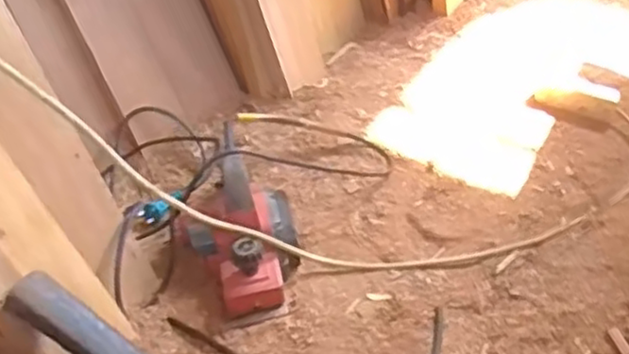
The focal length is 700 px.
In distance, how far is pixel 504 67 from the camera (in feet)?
4.85

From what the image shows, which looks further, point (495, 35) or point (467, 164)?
point (495, 35)

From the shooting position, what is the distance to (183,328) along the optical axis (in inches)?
37.97

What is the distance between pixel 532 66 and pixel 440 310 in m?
0.75

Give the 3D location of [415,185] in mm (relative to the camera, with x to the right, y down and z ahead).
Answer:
(168, 14, 1153)

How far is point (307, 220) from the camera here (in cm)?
112.5

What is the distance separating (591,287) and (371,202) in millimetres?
360

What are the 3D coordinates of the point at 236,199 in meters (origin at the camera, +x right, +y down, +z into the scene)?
(-0.102, 0.029, 0.964)

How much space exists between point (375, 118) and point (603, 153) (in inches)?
17.13

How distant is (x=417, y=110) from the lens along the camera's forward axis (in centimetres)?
136.0

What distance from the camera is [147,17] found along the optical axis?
4.598ft

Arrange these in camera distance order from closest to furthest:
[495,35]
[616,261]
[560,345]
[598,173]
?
[560,345]
[616,261]
[598,173]
[495,35]

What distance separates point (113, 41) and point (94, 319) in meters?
0.66

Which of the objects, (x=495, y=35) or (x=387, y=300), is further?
(x=495, y=35)

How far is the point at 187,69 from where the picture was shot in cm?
150.3

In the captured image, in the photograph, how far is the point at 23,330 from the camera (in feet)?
2.68

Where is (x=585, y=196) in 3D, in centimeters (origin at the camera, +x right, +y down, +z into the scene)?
(45.9, 3.5, 114.2)

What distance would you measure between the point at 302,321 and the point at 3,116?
442 millimetres

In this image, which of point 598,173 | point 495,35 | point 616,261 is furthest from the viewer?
point 495,35

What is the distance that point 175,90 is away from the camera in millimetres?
1427

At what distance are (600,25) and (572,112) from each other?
0.40 m

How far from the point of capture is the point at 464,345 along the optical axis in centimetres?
91.9
